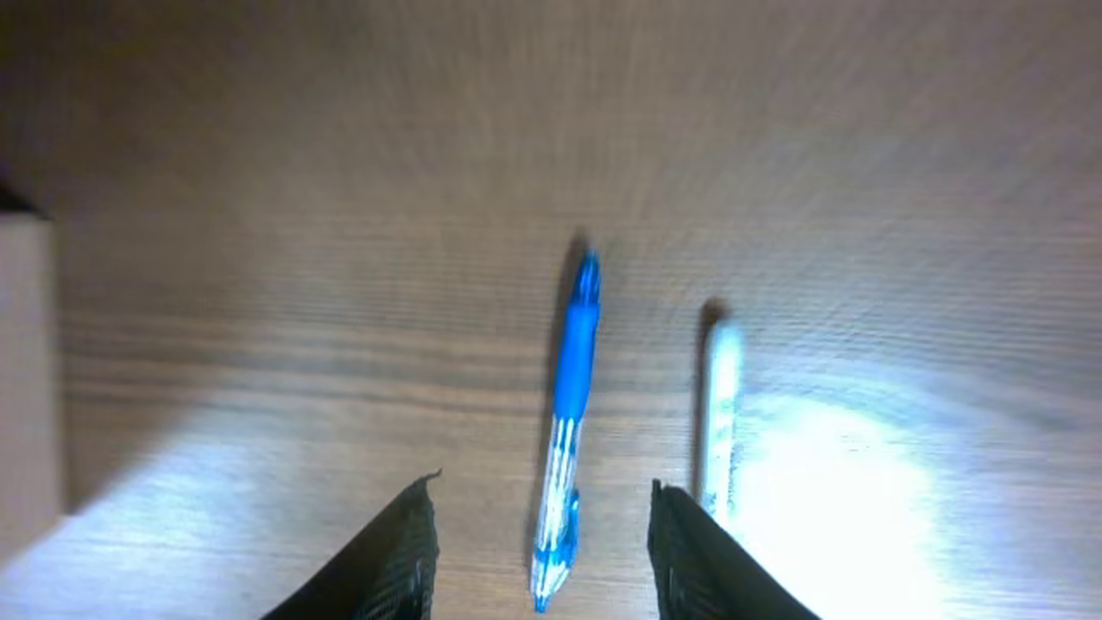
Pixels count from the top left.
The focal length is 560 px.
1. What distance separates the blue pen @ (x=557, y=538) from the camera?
21.8 centimeters
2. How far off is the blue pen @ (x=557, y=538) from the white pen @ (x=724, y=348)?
10.0 centimeters
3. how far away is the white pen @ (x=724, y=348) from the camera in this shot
18.4 centimeters
